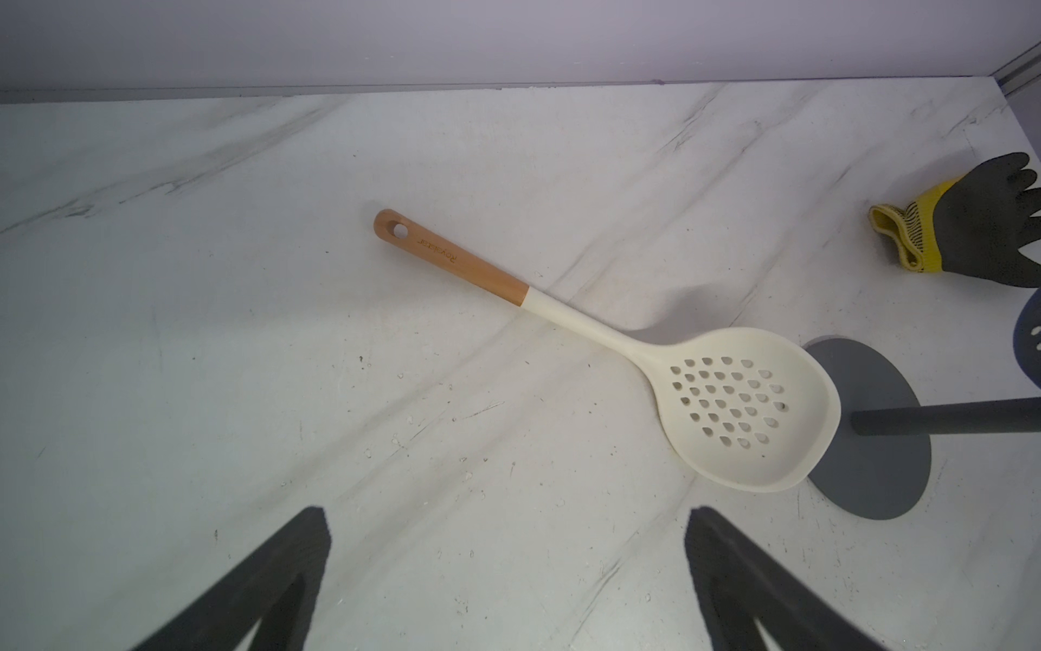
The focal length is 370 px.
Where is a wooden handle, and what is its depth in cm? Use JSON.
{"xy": [410, 238], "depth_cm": 27.0}
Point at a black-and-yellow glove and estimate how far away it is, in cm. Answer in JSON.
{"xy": [945, 242], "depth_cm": 36.6}
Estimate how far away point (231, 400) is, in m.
0.245
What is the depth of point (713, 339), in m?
0.275
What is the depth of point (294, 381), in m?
0.255
